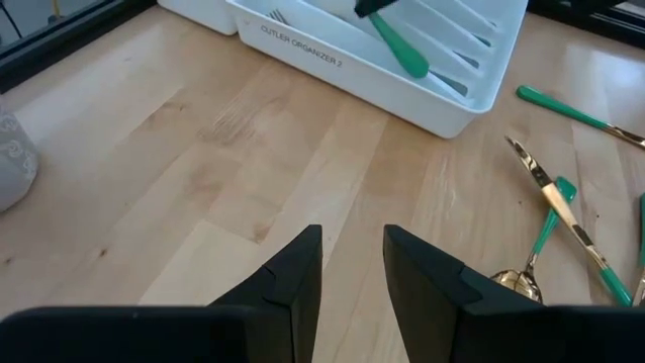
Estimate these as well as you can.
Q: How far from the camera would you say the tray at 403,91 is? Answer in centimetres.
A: 29.8
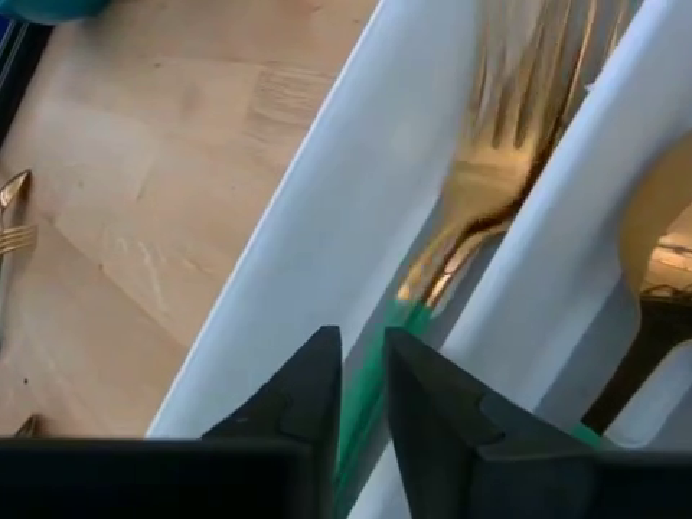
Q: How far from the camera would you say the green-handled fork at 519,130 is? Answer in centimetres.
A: 14.1
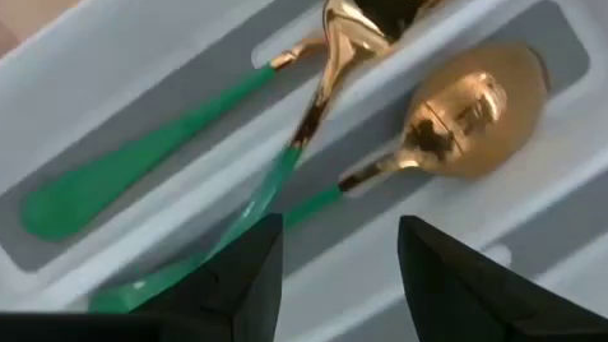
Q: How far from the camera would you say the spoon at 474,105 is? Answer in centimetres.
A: 14.7
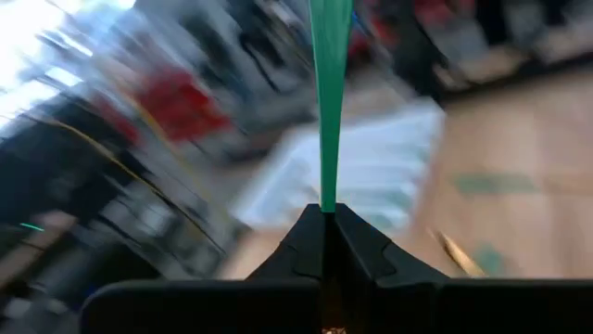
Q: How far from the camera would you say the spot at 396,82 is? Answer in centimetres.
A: 65.7
